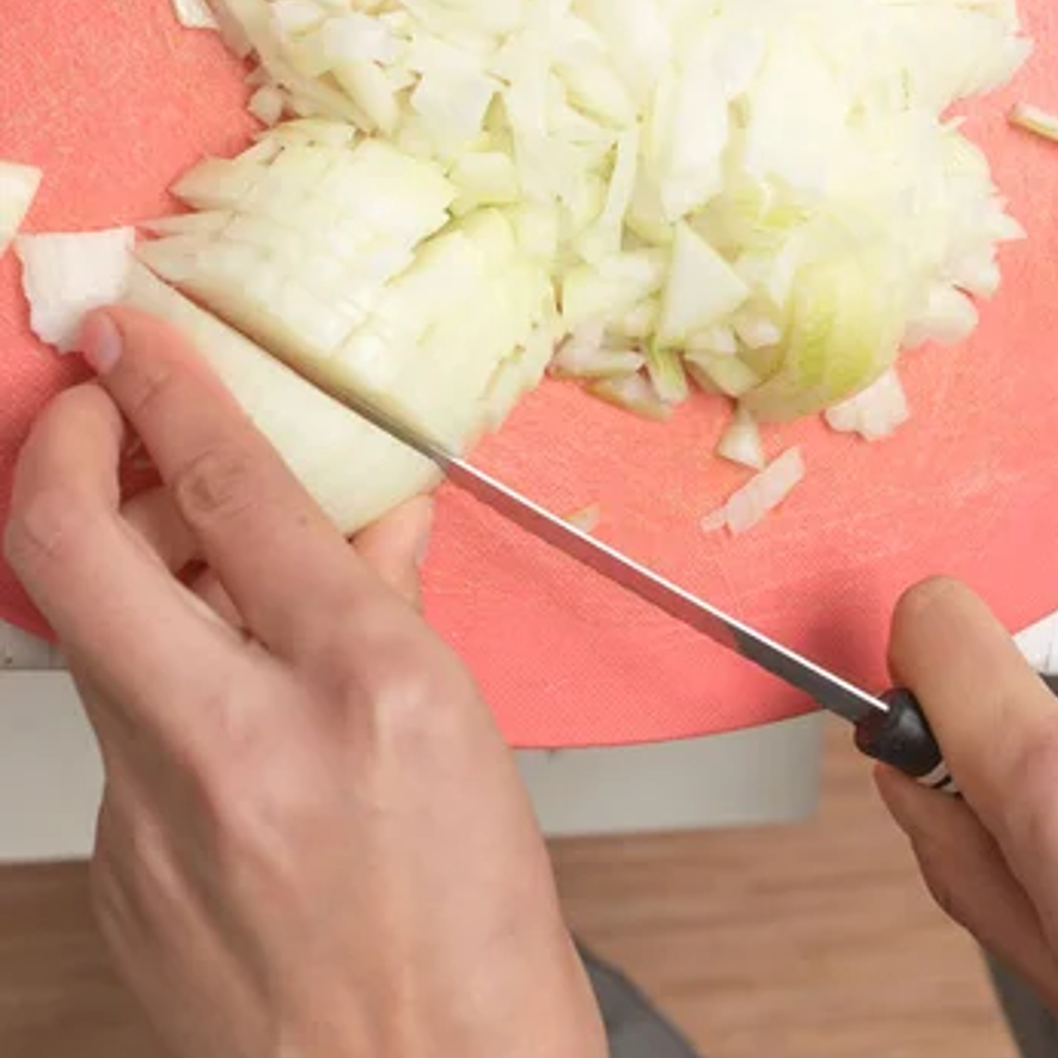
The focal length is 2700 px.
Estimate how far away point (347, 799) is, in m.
0.49
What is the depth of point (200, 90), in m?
0.56
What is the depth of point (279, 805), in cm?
48.8
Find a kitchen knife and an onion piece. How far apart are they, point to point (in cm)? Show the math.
Kitchen knife: pixel (686, 606), depth ≈ 56.2 cm
Onion piece: pixel (298, 417), depth ≈ 54.1 cm
Gap in the image plane ≈ 8.8 cm
Depth gap = 56.2 - 54.1 = 2.1 cm
Distance = sqrt(gap in the image plane^2 + depth gap^2) = sqrt(8.8^2 + 2.1^2) = 9.0 cm
